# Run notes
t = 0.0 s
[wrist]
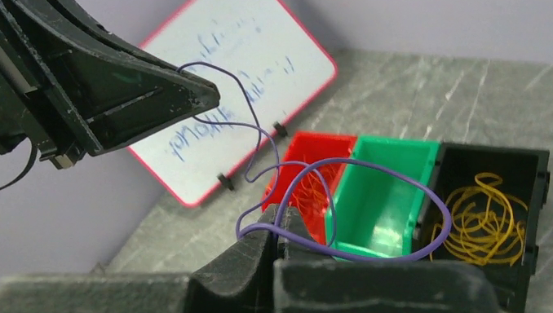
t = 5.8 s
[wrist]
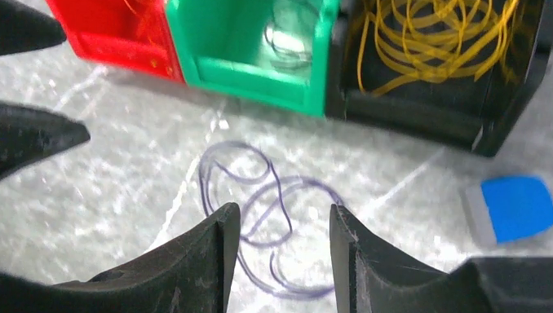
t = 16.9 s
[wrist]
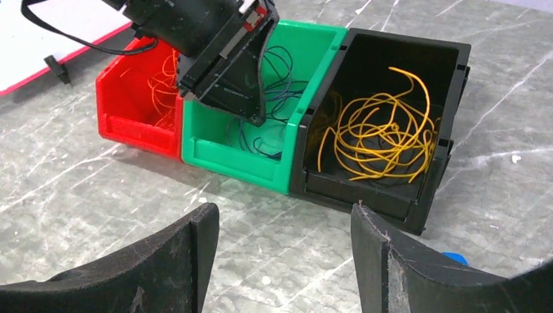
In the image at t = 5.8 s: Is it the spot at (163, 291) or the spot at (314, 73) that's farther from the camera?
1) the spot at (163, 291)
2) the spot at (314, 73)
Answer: 2)
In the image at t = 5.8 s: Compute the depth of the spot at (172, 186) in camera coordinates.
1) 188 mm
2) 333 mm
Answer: 2)
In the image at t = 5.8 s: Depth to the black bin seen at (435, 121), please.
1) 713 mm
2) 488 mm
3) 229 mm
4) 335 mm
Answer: 3)
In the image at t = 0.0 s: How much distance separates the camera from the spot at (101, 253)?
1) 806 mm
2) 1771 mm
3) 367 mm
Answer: 1)
